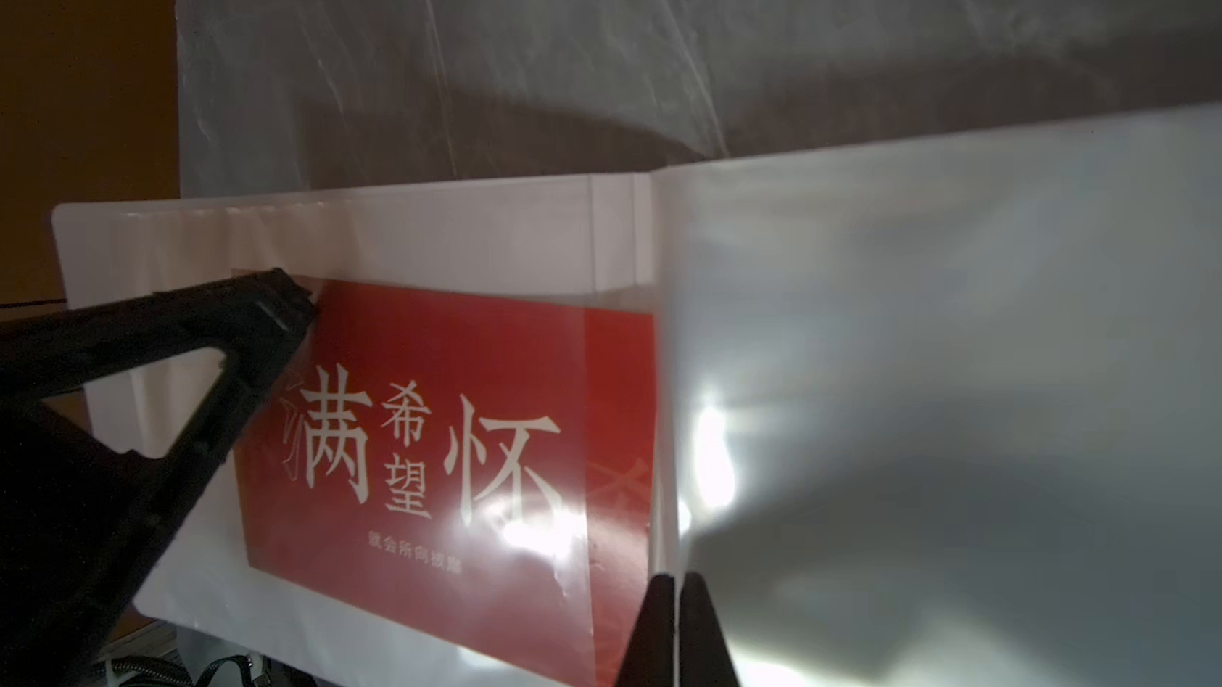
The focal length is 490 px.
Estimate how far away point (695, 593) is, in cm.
8.6
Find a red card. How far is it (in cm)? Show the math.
Location: (444, 454)
Edges: (426, 632), (466, 295)
Apparent size = √((466 - 426)² + (632 - 295)²) = 339 px
Physical size ≈ 9.2 cm
Distance from the camera = focal length × physical size / apparent size = 490 × 9.2 / 339 = 13.3 cm
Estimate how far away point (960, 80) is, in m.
0.084
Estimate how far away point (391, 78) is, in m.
0.170
